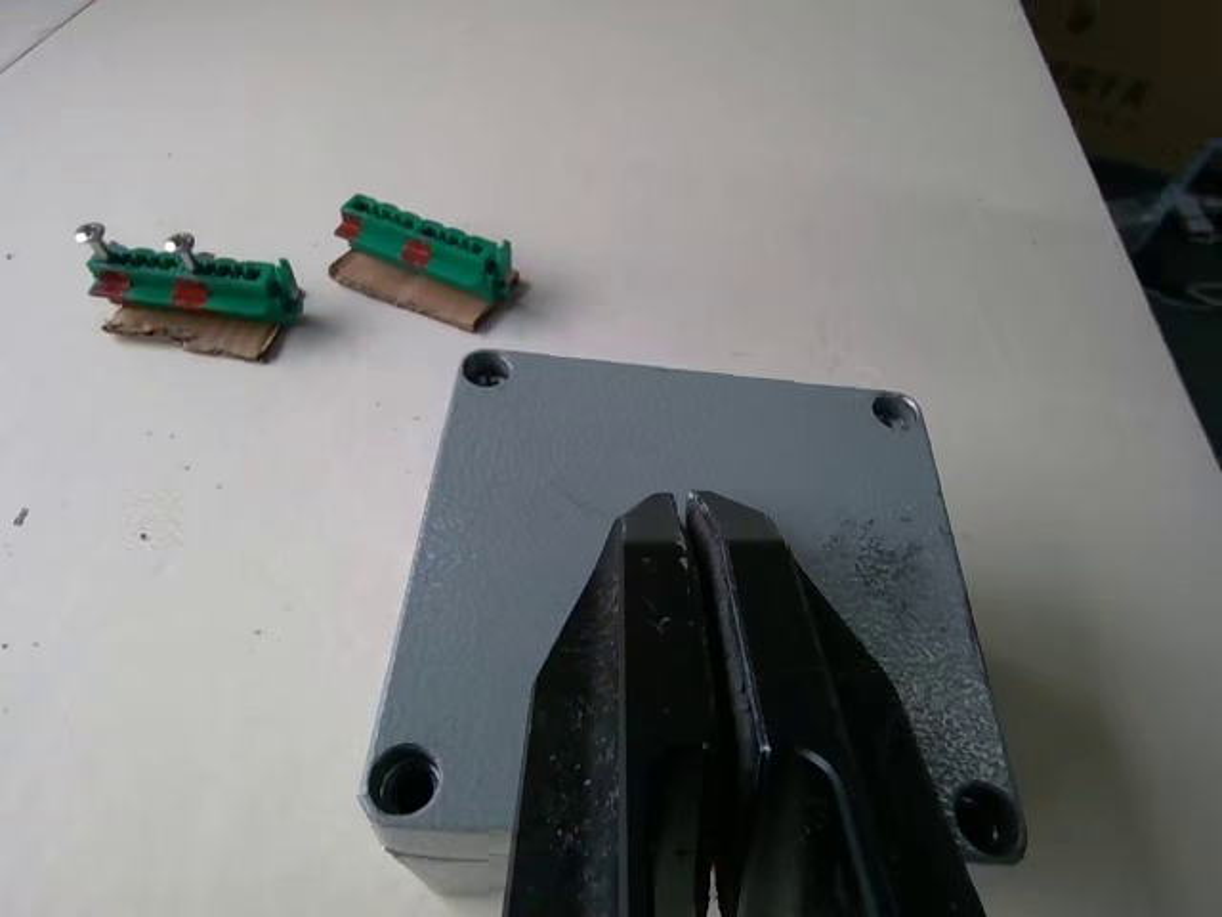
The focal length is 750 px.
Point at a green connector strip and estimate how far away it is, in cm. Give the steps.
Position in the image: (468, 262)
Endpoints: (342, 221), (512, 276)
Apparent size = sqrt((512 - 342)^2 + (276 - 221)^2) = 179 px
Real size ≈ 5.0 cm
Distance = focal length * real size / apparent size = 750 * 5.0 / 179 = 20.9 cm
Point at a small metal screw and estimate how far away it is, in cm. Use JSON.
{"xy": [90, 234], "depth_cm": 18.1}
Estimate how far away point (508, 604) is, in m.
0.100
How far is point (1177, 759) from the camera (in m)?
0.158
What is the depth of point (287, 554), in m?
0.163
